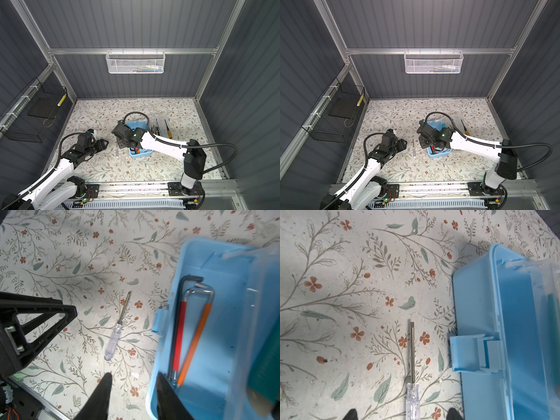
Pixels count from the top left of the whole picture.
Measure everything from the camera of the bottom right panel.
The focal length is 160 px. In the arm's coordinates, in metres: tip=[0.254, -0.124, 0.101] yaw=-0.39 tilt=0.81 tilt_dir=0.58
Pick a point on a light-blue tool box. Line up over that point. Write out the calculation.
Light-blue tool box: at (483, 300)
Spot straight below the gripper: (355, 391)
Error right in the picture: about 0.145 m
Error up in the picture: about 0.101 m
Picture right, in the arm's axes = (cos(yaw), sin(yaw)) = (cos(-0.39), sin(-0.39)) = (0.925, -0.380)
Picture up, in the arm's axes = (-sin(yaw), cos(yaw)) = (0.380, 0.925)
Move = error right * picture right + error up * picture up = 0.145 * (0.925, -0.380) + 0.101 * (0.380, 0.925) = (0.173, 0.038) m
Goal = tip + move = (0.254, -0.124) + (0.173, 0.038) = (0.427, -0.086) m
Length of the move = sqrt(0.173^2 + 0.038^2) = 0.177 m
Lined up to begin with (within 0.02 m)? 0.177 >= 0.02, so no
